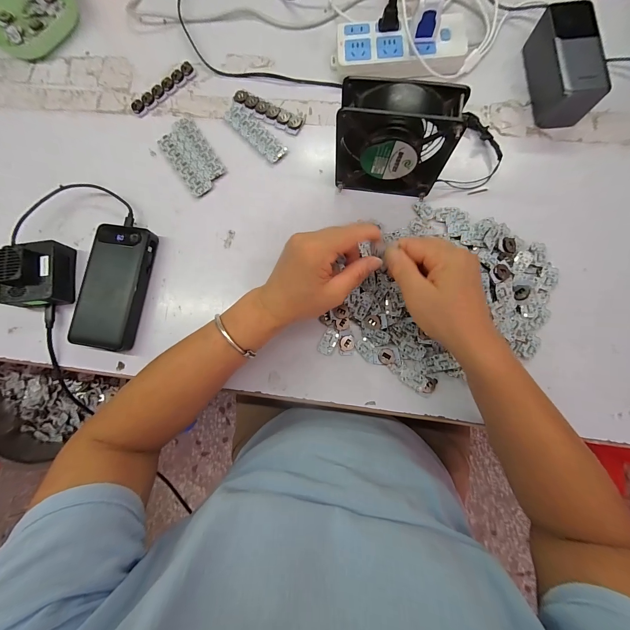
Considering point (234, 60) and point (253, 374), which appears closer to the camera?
point (253, 374)

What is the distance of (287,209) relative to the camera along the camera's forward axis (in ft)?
1.228

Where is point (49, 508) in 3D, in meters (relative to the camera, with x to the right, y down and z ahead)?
(-0.188, 0.136, 0.199)

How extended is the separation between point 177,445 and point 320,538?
1063 mm

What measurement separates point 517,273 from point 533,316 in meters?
0.053

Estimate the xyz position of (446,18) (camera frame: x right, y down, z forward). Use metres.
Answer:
(0.174, -0.393, 0.373)

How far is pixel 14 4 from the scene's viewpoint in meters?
0.456

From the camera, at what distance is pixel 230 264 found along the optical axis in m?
0.371

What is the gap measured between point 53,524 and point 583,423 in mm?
508

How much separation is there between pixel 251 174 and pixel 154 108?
0.621 ft

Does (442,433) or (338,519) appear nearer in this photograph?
(338,519)

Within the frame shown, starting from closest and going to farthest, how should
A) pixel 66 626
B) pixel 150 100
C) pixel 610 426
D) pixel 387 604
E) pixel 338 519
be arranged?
pixel 66 626, pixel 387 604, pixel 338 519, pixel 610 426, pixel 150 100

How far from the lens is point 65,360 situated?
0.366 meters

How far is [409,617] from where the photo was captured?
0.185 m

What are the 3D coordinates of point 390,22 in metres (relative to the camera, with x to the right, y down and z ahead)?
(0.099, -0.385, 0.371)

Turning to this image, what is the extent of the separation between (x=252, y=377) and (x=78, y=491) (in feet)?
0.583

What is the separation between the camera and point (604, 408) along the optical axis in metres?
0.322

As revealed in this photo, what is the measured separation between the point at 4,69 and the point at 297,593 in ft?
2.623

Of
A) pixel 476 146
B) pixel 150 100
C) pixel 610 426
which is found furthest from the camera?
pixel 150 100

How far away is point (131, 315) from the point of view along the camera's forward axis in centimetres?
34.9

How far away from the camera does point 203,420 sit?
1088mm

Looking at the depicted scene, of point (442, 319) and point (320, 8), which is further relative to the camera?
point (320, 8)

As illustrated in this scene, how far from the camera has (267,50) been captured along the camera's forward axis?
42.2 centimetres
